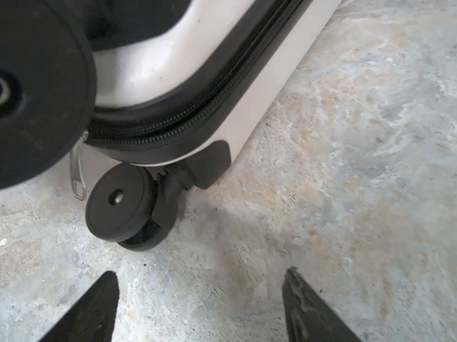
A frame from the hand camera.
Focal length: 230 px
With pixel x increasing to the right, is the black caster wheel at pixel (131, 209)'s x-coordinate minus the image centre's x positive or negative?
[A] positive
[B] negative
B
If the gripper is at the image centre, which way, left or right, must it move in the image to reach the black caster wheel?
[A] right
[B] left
B
